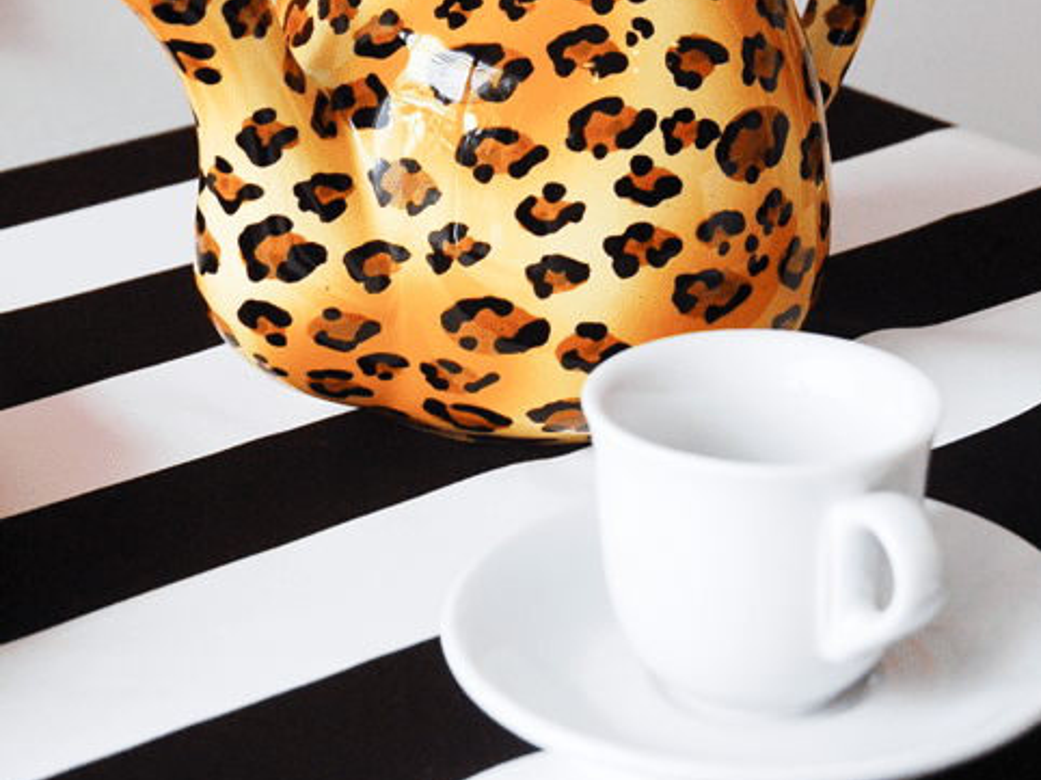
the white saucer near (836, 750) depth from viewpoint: 530 millimetres.
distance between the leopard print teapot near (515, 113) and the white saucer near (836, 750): 182 millimetres.
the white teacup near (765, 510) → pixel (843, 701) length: 52 millimetres.
